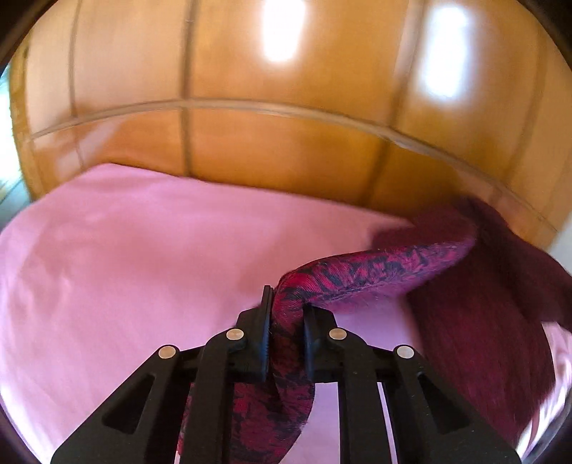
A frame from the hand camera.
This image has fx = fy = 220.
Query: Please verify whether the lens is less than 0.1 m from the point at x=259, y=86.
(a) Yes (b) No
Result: b
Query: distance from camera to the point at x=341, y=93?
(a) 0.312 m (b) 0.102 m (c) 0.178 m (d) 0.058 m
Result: a
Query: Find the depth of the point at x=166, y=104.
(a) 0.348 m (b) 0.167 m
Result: a
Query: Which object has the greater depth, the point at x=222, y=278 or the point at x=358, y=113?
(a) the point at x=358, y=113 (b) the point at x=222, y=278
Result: a
